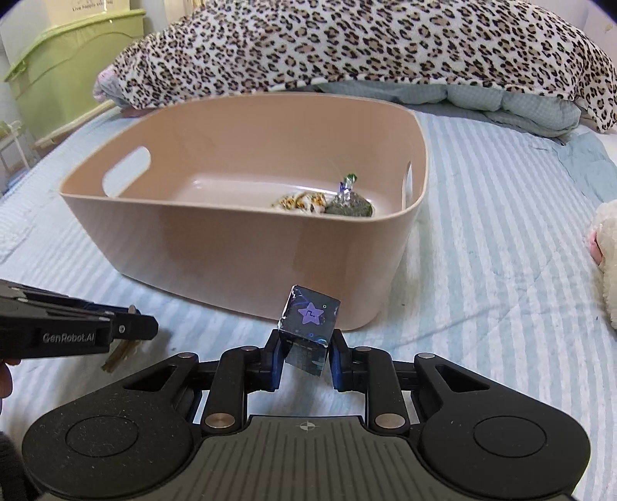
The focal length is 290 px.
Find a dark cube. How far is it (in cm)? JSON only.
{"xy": [307, 322], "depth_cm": 10.7}
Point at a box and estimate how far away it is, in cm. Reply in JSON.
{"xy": [183, 218], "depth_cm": 13.8}
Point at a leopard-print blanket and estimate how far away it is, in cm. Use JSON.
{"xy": [247, 46], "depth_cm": 49.3}
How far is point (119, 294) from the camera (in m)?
0.24
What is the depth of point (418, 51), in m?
0.42
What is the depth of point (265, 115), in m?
0.28
